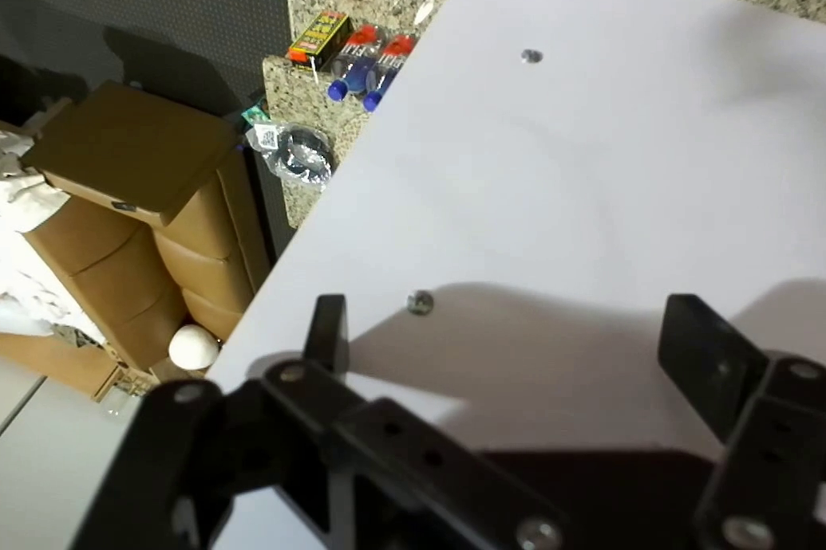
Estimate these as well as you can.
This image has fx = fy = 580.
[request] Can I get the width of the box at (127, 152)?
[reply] about 2.4 feet
